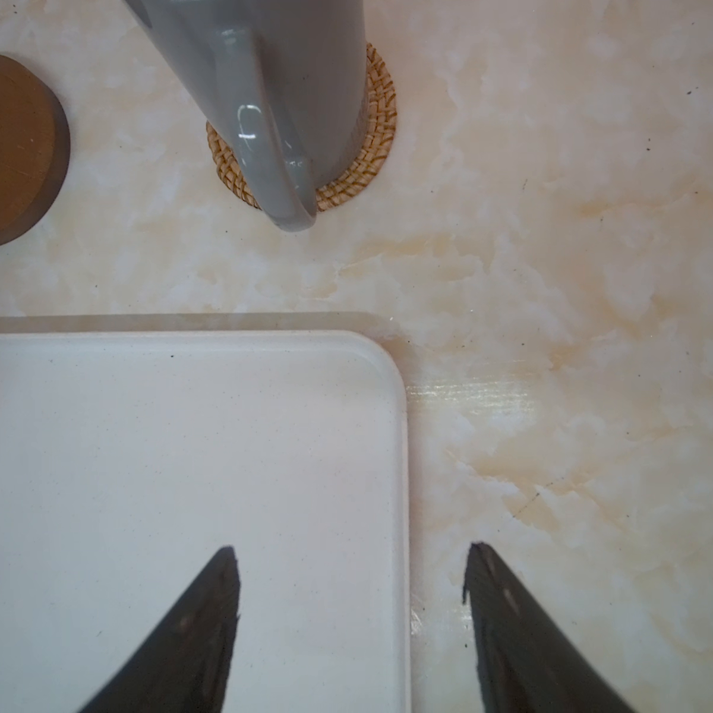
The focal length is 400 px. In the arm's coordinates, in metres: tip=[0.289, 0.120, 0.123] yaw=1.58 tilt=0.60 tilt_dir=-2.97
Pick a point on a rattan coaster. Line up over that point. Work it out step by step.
Rattan coaster: pixel (360, 174)
Where the gripper would land: (370, 475)
Error right in the picture ≈ -0.004 m
Error up in the picture ≈ 0.147 m
Picture right, in the arm's axes = (cos(yaw), sin(yaw)) = (cos(1.58), sin(1.58)) = (-0.009, 1.000)
Picture up, in the arm's axes = (-sin(yaw), cos(yaw)) = (-1.000, -0.009)
Move = error right × picture right + error up × picture up = -0.004 × (-0.009, 1.000) + 0.147 × (-1.000, -0.009) = (-0.147, -0.005) m
New position = tip + move = (0.289, 0.120) + (-0.147, -0.005) = (0.142, 0.115) m
Length of the move = √((-0.147)² + (-0.005)²) = 0.147 m
Already lined up (within 0.02 m)? 0.147 ≥ 0.02, so no
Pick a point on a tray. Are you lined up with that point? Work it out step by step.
Tray: pixel (130, 451)
Where the gripper would land: (370, 475)
Error right in the picture ≈ -0.130 m
Error up in the picture ≈ 0.010 m
Picture right, in the arm's axes = (cos(yaw), sin(yaw)) = (cos(1.58), sin(1.58)) = (-0.009, 1.000)
Picture up, in the arm's axes = (-sin(yaw), cos(yaw)) = (-1.000, -0.009)
Move = error right × picture right + error up × picture up = -0.130 × (-0.009, 1.000) + 0.010 × (-1.000, -0.009) = (-0.009, -0.130) m
New position = tip + move = (0.289, 0.120) + (-0.009, -0.130) = (0.280, -0.010) m
Length of the move = √((-0.009)² + (-0.130)²) = 0.130 m
Lined up (within 0.02 m)? 0.130 ≥ 0.02, so no
